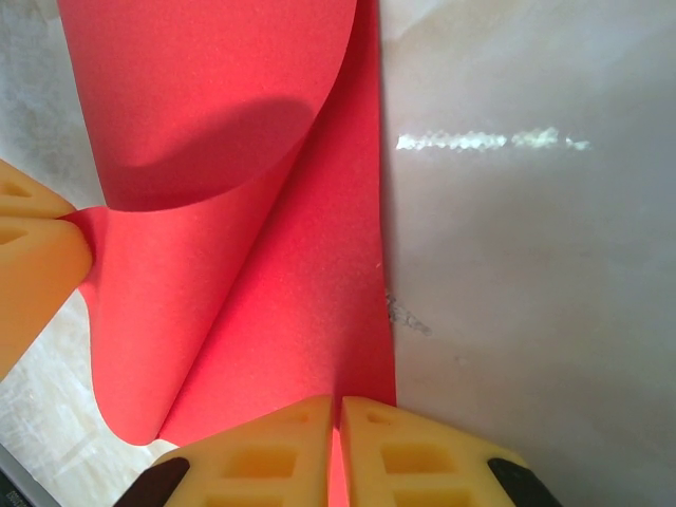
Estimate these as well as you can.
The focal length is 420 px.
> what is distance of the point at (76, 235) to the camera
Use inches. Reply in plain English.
The depth is 3.5 inches.
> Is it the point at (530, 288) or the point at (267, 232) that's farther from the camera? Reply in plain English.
I think the point at (267, 232).
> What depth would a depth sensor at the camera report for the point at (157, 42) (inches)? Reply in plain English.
Its depth is about 3.6 inches.
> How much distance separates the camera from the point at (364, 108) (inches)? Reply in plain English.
Somewhere near 2.7 inches.
